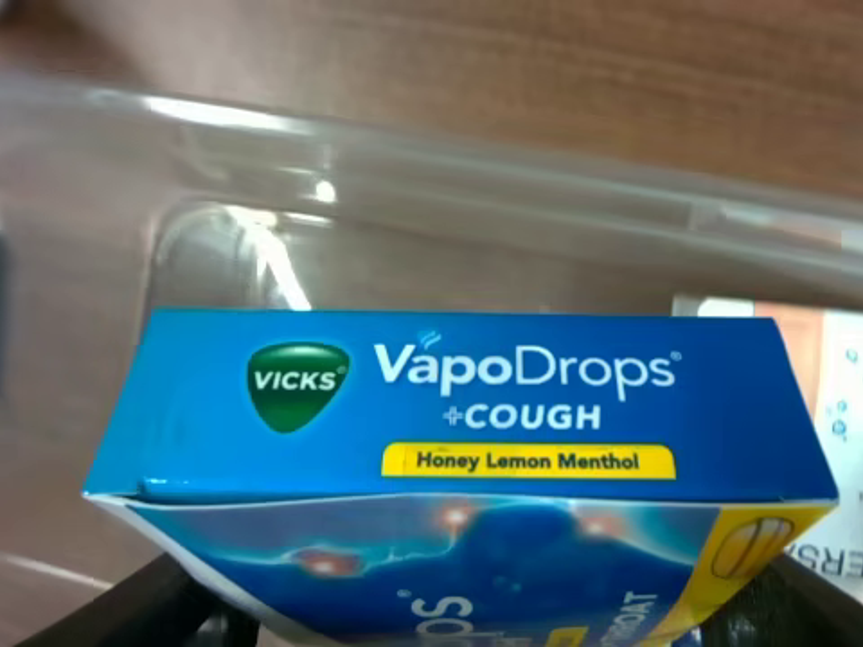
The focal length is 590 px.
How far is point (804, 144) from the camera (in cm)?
20.3
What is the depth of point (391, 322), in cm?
6.4
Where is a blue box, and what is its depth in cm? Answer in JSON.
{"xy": [421, 477], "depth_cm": 5.3}
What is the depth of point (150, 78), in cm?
22.6
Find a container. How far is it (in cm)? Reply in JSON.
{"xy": [123, 203], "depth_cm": 22.8}
